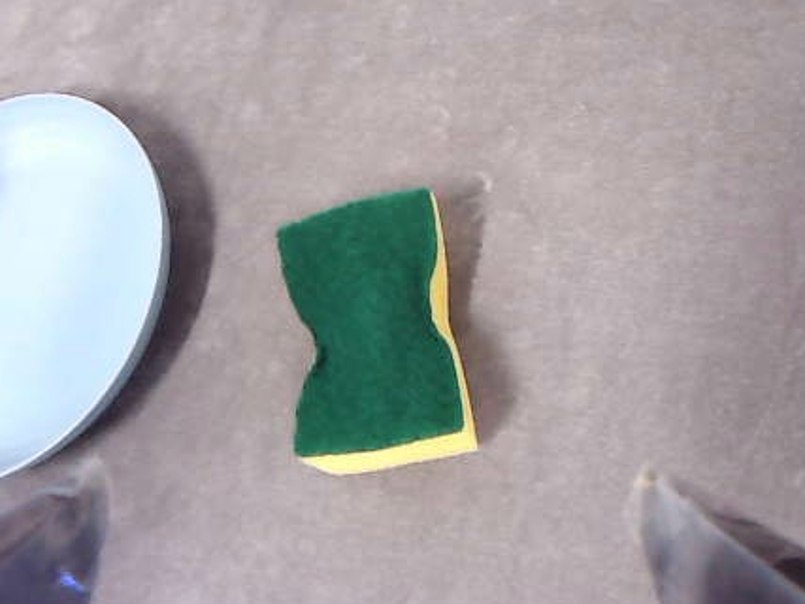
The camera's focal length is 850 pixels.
> How far do the fingertips need to slide left or right to match up with the sponge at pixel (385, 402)?
Close to 4 millimeters to the right.
> Does the TCP fall short of the sponge after 370 millimeters along its heading?
no
> Which way is the plate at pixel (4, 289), left or right of the gripper jaws?
Should be left.
